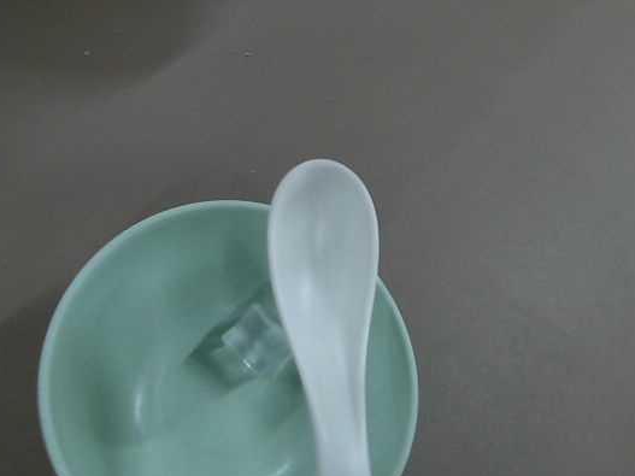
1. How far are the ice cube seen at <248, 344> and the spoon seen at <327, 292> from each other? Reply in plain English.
My estimate is 3.5 in.
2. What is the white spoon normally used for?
It is normally used for scooping up food or liquid.
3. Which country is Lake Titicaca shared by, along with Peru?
Bolivia
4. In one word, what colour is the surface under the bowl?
Grey
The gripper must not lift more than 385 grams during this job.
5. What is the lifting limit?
The lifting limit is 385 grams.
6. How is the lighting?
Dim and fairly even
